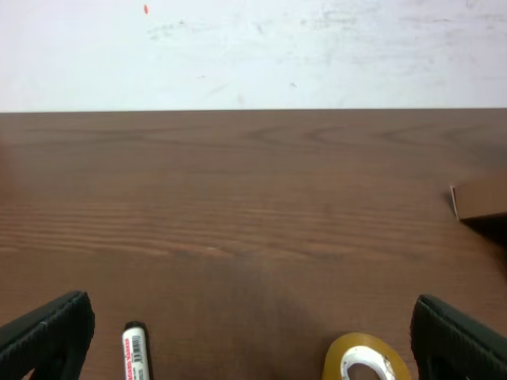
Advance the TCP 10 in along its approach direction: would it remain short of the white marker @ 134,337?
no
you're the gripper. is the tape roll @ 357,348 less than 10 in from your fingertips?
yes
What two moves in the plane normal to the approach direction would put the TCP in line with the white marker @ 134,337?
Go 3.3 in to the left and 5.3 in down.
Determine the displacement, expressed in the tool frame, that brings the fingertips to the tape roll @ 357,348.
The fingertips will meet the tape roll @ 357,348 after a gripper-frame move of 2.9 in to the right, 5.0 in down and 3.6 in forward.
